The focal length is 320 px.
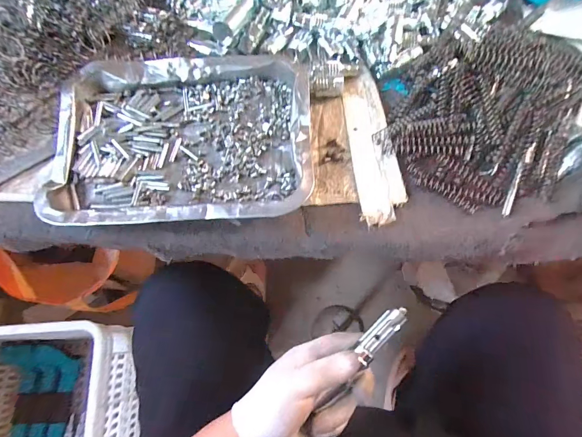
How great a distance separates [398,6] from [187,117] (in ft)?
0.952

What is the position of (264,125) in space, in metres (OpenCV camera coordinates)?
(-0.027, -0.097, 0.336)

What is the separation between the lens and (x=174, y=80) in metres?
0.354

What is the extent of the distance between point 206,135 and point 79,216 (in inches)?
5.58

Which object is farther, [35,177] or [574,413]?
[574,413]

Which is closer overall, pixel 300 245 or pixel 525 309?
pixel 300 245

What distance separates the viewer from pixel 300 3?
1.240 feet

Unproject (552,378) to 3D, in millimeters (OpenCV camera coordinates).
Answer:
(333, 203, 412)

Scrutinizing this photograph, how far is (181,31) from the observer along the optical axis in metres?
0.385

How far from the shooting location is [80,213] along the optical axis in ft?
0.954

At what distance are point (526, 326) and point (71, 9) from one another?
672 millimetres

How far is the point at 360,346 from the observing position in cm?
29.2

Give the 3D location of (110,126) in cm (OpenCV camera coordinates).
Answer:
(-18.8, -9.6, 33.8)

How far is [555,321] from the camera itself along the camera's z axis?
42.8cm

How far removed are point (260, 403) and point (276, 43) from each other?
1.229ft

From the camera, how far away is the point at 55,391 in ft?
2.640

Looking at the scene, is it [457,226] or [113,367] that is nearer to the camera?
[457,226]

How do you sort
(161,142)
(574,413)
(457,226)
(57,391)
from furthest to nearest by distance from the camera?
(57,391)
(574,413)
(161,142)
(457,226)

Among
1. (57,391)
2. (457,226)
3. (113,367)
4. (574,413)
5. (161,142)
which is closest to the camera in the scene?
(457,226)

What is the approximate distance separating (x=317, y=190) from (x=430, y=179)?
11.2 cm

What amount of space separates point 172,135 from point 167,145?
0.013 metres

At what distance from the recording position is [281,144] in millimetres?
331

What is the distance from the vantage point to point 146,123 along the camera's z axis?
345 mm
